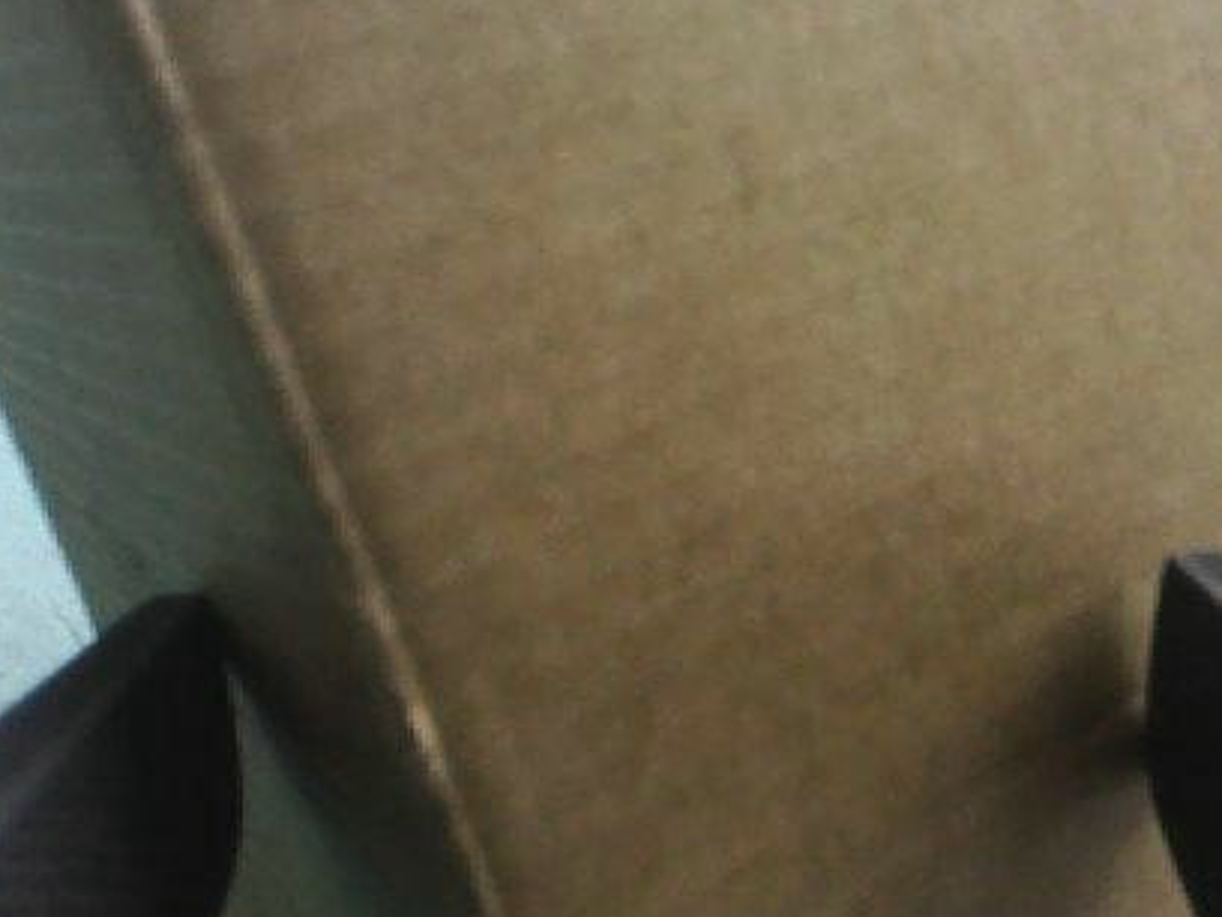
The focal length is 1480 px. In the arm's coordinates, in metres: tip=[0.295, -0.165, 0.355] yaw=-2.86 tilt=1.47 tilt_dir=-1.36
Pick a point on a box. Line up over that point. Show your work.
Box: pixel (744, 250)
Spot straight below the gripper: (691, 683)
Offset right in the image ≈ -0.022 m (measured parallel to the ground, though from here the point appears right of the landing spot)
Offset up in the image ≈ -0.003 m
Image right, in the arm's axes = (cos(yaw), sin(yaw)) = (cos(-2.86), sin(-2.86)) = (-0.961, -0.278)
Image up, in the arm's axes = (-sin(yaw), cos(yaw)) = (0.278, -0.961)
Move = offset right × image right + offset up × image up = -0.022 × (-0.961, -0.278) + (-0.003) × (0.278, -0.961) = (0.020, 0.009) m
Target = tip + move = (0.295, -0.165) + (0.020, 0.009) = (0.315, -0.156) m
Length of the move = √(0.020² + 0.009²) = 0.022 m
Lined up to begin with (within 0.02 m)? 0.022 ≥ 0.02, so no
